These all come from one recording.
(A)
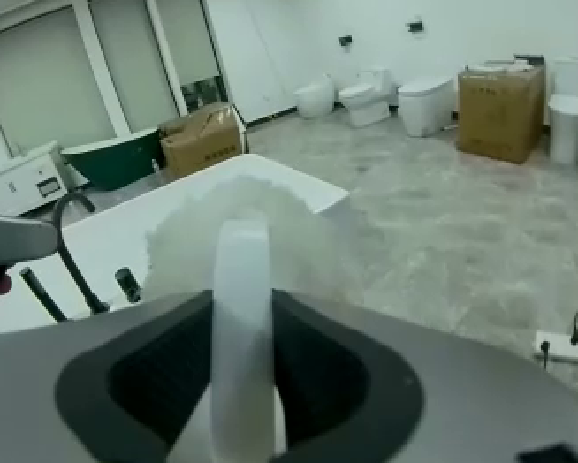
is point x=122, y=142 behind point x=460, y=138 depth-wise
Yes.

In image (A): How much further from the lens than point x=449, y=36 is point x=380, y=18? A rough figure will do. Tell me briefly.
That's about 0.4 m.

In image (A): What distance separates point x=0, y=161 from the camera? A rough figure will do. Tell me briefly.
The depth is 2.3 m.

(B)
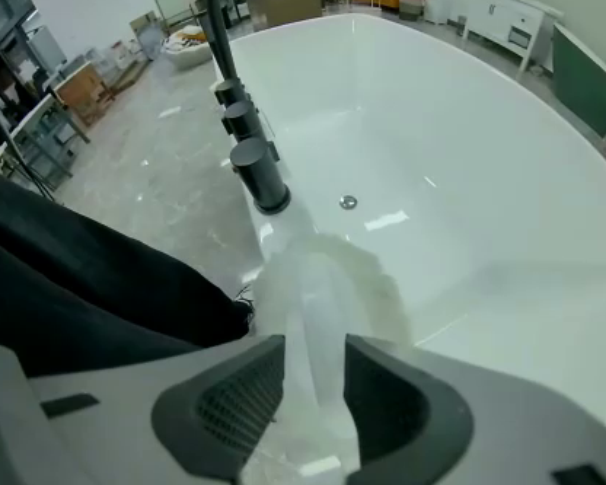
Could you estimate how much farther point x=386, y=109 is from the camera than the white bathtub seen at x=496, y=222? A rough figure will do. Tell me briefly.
Approximately 0.3 m.

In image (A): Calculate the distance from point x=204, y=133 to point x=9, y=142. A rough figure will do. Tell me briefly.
About 3.0 m apart.

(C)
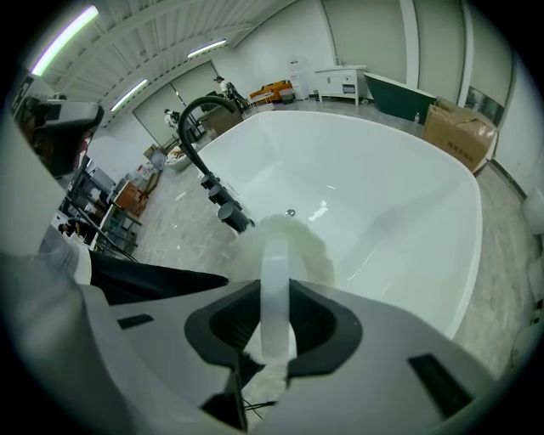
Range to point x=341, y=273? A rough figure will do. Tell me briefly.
Maybe 0.6 m.

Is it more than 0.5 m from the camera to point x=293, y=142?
Yes.

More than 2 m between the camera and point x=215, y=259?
No.

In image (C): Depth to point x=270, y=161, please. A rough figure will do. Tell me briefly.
I'd say 1.2 m.

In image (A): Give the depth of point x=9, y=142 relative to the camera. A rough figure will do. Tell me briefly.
Depth: 2.3 m.

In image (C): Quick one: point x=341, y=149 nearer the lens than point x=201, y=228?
Yes.

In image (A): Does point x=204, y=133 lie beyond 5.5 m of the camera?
No.

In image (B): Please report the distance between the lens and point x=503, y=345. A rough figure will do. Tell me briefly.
Approximately 0.5 m.

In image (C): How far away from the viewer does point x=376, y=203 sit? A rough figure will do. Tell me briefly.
Approximately 0.6 m.

